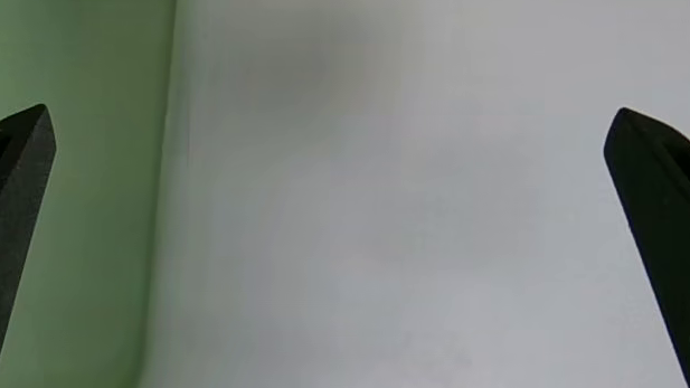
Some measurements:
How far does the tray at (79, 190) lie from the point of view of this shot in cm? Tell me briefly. The tray at (79, 190) is at a depth of 27.5 cm.
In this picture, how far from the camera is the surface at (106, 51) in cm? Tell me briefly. The distance between the lens and the surface at (106, 51) is 27.7 cm.
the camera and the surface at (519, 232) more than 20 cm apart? yes
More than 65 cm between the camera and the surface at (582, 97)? no
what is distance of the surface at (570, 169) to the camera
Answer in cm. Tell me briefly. In this image, the depth of the surface at (570, 169) is roughly 29.0 cm.
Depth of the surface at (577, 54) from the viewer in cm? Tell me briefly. In camera coordinates, the surface at (577, 54) has a depth of 29.2 cm.
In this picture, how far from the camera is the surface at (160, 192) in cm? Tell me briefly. Relative to the camera, the surface at (160, 192) sits at a depth of 27.7 cm.
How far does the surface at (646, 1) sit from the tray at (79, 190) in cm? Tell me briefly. The surface at (646, 1) lies at a distance from the tray at (79, 190) of about 23.3 cm.
